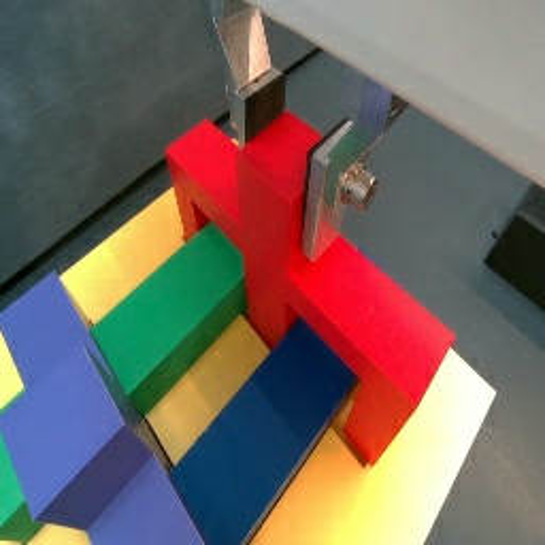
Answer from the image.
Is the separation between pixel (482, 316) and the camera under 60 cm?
yes
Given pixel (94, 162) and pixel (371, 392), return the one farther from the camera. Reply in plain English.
Measured from the camera, the farther of pixel (94, 162) and pixel (371, 392) is pixel (94, 162).
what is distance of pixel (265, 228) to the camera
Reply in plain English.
In camera coordinates, pixel (265, 228) has a depth of 13.9 cm.
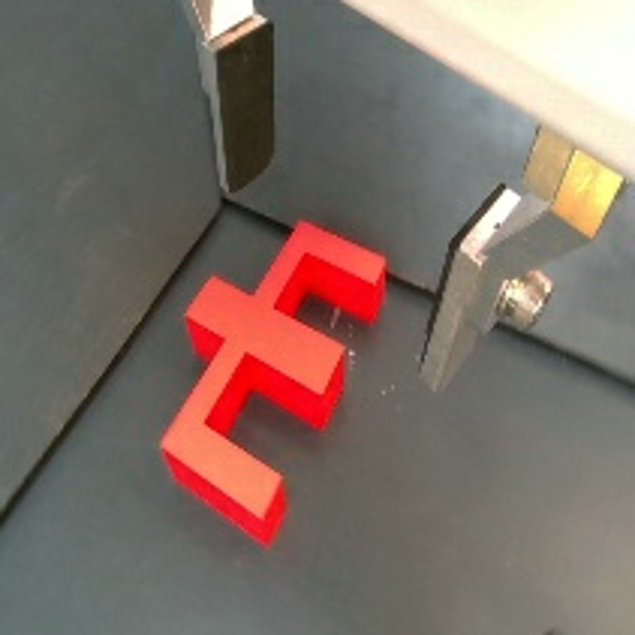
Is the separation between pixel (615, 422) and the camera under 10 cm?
no
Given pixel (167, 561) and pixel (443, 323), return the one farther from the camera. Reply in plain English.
Measured from the camera, the farther of pixel (167, 561) and pixel (443, 323) is pixel (167, 561).
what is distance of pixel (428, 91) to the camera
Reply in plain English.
In camera coordinates, pixel (428, 91) has a depth of 33.1 cm.
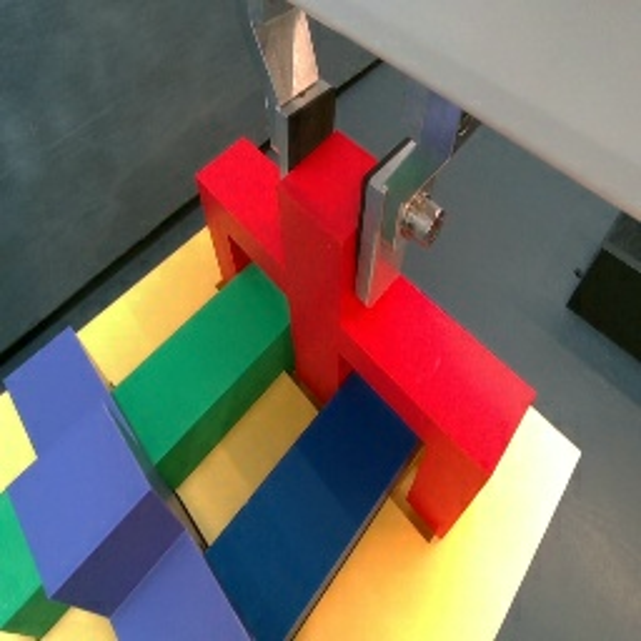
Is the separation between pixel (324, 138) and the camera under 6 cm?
no
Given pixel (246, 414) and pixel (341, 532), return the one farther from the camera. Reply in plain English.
Measured from the camera, the farther of pixel (246, 414) and pixel (341, 532) is pixel (246, 414).
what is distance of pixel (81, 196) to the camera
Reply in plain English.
In camera coordinates, pixel (81, 196) has a depth of 29.6 cm.
